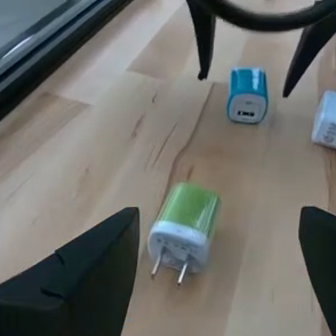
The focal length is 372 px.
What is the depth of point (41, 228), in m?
0.199
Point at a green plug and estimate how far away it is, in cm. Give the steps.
Location: (186, 224)
Endpoints: (172, 268), (193, 184)
Size in the image = sqrt((193 - 172)^2 + (268 - 184)^2) = 87 px
Physical size: about 4.3 cm
Depth = focal length * physical size / size in the image = 372 * 4.3 / 87 = 18.4 cm
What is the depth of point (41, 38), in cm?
30.5
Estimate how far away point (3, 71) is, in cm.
26.7
